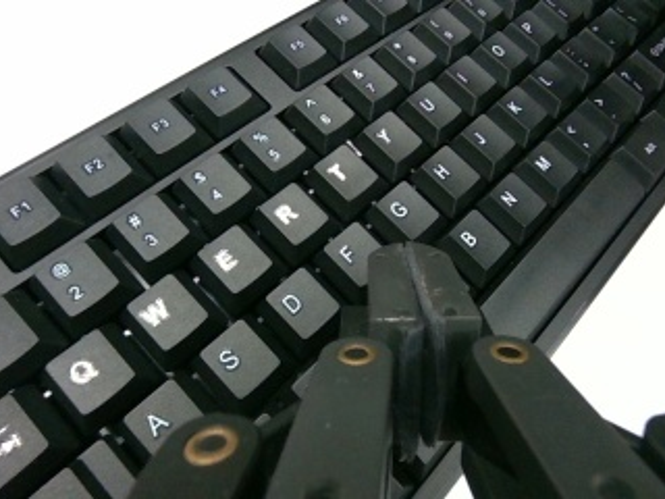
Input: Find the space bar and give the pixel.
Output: [572, 223]
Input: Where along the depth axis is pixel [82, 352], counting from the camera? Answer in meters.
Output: Roughly 0.098 m from the viewpoint.
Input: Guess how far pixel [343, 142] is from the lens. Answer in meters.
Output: Estimated at 0.130 m.
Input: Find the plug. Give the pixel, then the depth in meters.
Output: The camera can't see the plug from here.
